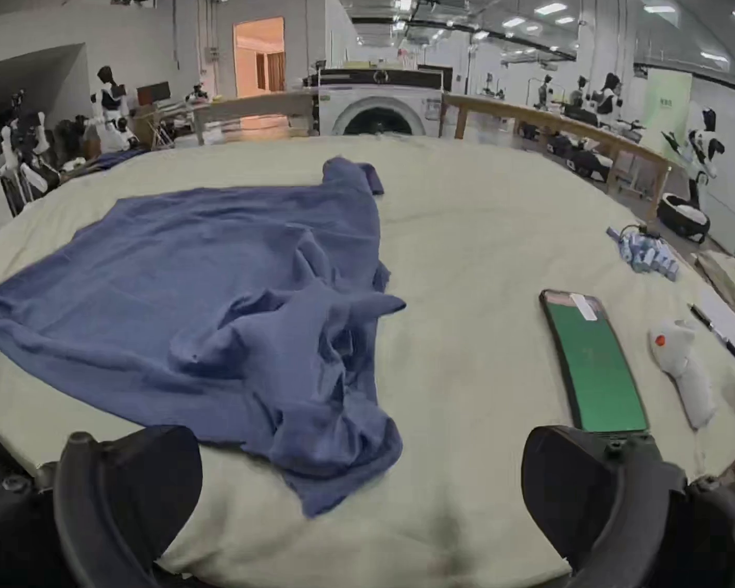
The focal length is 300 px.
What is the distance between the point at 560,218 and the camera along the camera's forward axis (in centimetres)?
44.6

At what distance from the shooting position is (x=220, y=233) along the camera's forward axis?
1.112 feet

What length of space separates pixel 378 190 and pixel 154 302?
0.360 m

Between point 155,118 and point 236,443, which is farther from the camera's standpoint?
point 155,118

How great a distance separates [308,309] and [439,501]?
135mm

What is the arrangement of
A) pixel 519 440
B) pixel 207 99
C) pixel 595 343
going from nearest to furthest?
pixel 519 440 < pixel 595 343 < pixel 207 99

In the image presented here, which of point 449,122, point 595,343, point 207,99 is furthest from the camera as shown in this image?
point 207,99

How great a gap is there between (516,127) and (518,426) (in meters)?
7.359

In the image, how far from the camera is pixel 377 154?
68.7 centimetres

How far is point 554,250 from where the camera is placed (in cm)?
35.4

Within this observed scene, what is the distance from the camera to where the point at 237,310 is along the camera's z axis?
0.212 metres

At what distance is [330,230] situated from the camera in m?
0.326

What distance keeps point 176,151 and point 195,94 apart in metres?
3.021

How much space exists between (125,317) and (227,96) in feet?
22.871

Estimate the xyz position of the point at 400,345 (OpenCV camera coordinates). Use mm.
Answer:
(26, 41, 230)

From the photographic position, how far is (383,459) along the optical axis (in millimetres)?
151

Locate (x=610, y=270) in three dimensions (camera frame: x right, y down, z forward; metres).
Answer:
(0.346, -0.031, 0.327)

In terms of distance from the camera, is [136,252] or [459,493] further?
[136,252]

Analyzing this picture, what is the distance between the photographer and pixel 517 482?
5.67 inches

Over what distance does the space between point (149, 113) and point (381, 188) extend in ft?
17.382

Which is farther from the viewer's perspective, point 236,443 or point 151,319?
point 151,319

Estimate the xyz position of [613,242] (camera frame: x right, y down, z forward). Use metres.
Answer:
(0.427, -0.086, 0.394)

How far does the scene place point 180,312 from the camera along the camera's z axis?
0.237m
